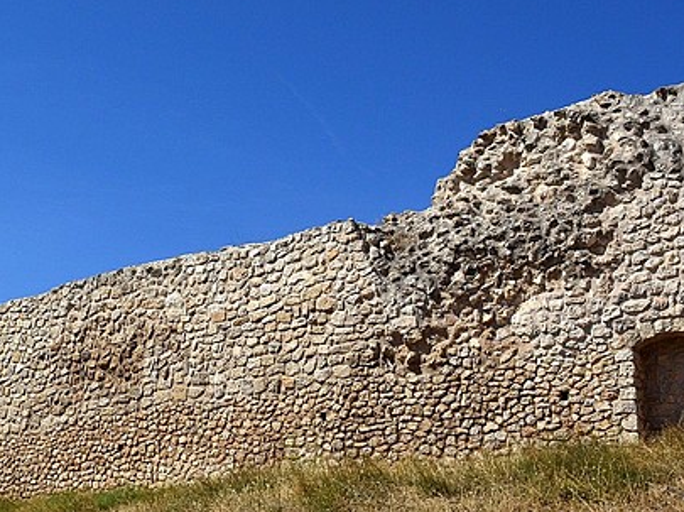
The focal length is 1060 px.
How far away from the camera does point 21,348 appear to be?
14.8 metres

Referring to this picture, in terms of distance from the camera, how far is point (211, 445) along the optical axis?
12320mm

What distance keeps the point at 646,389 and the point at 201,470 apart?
16.5 ft

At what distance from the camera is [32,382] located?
47.4 feet

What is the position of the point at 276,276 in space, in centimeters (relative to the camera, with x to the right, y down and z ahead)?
(-78, 24, 1247)

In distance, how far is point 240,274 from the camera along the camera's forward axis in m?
12.8

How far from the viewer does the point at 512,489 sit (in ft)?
28.7

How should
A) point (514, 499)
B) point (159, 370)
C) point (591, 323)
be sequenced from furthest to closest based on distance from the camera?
point (159, 370) > point (591, 323) > point (514, 499)

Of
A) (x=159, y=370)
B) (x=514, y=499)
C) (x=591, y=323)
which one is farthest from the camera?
(x=159, y=370)

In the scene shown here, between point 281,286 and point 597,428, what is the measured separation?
3962 millimetres

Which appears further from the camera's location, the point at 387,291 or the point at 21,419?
the point at 21,419

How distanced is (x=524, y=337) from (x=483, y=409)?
830 mm

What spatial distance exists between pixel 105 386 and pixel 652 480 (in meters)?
7.48

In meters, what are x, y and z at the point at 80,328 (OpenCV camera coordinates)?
(-3.57, 0.99, 14.18)

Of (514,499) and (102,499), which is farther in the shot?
(102,499)

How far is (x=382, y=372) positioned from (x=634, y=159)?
10.8ft

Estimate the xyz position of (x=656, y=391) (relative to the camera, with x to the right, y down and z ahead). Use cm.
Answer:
(298, 130, 1051)

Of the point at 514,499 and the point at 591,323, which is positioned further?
the point at 591,323

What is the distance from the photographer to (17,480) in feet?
46.6

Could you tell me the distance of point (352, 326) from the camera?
38.3 feet

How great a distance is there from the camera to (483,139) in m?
12.2

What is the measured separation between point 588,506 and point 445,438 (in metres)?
3.01

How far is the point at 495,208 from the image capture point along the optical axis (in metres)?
11.7
